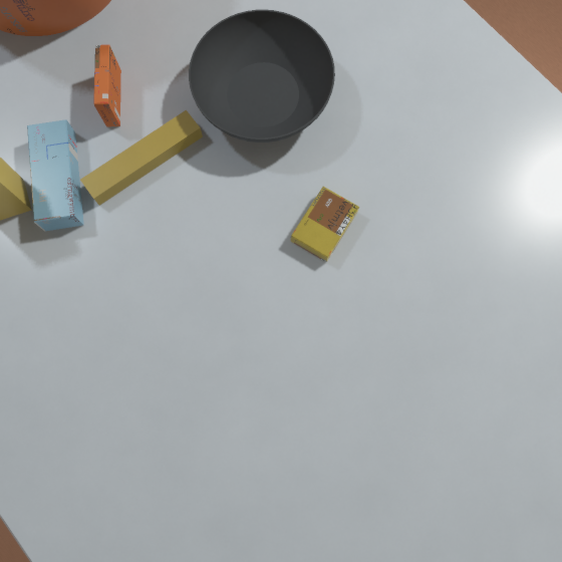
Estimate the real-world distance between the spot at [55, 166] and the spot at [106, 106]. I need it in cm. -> 7
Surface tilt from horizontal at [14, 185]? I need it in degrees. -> 90
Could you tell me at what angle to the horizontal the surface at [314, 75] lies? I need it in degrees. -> 42
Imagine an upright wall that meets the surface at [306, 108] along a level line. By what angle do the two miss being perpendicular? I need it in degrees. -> 37
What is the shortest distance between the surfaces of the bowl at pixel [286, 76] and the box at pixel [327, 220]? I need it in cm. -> 5
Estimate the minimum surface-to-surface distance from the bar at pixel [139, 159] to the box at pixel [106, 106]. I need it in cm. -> 3
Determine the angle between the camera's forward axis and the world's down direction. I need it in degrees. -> 14
